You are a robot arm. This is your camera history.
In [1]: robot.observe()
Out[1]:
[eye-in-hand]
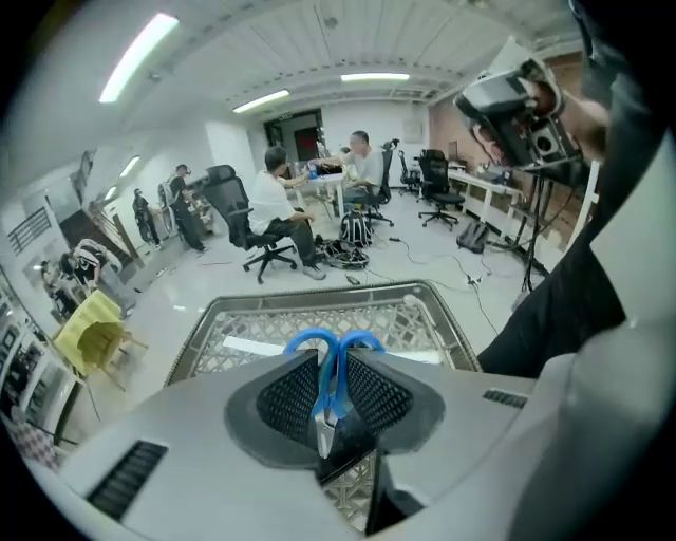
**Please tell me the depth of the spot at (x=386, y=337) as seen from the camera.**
29 cm.

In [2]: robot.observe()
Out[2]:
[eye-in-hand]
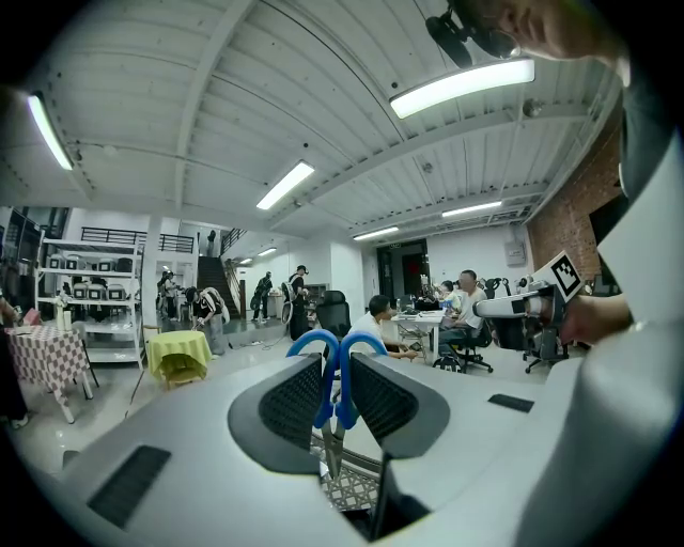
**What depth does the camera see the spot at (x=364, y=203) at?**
312 cm.

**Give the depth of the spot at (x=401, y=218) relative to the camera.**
354 cm.

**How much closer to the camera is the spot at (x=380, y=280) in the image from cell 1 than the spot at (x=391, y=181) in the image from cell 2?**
102 cm.

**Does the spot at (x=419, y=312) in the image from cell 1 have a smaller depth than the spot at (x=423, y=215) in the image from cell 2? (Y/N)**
Y.

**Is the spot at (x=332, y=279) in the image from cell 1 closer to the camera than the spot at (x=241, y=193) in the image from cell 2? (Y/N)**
Y.

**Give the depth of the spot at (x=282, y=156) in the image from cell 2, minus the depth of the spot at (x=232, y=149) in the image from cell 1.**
-92 cm.

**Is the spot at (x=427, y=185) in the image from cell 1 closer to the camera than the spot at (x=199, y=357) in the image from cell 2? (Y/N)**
N.

